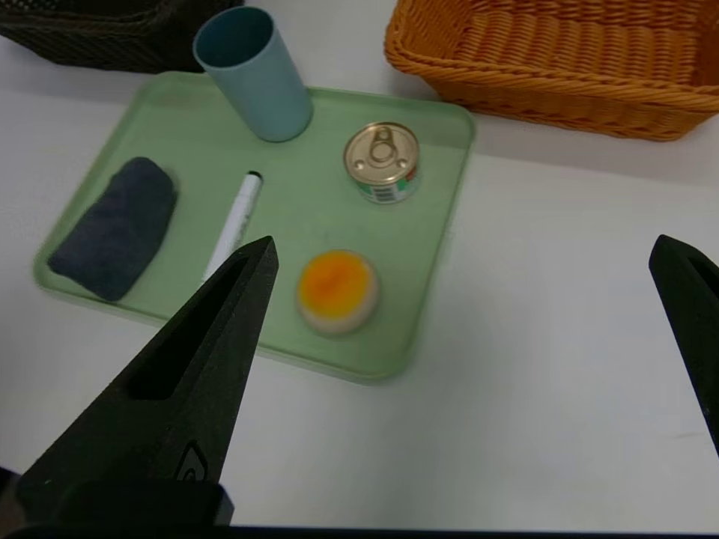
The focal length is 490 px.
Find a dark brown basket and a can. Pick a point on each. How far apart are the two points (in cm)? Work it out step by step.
Dark brown basket: pixel (105, 34), depth ≈ 45.2 cm
Can: pixel (381, 154), depth ≈ 41.3 cm
Difference across the image ≈ 29.1 cm
Depth difference = 45.2 − 41.3 = 3.9 cm
Straight-line distance = √(difference across the image² + depth difference²) = √(29.1² + 3.9²) = 29.4 cm
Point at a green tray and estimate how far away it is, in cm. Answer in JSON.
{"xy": [181, 128], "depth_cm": 50.8}
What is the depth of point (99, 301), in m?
0.438
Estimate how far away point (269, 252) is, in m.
0.115
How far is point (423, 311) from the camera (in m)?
0.391
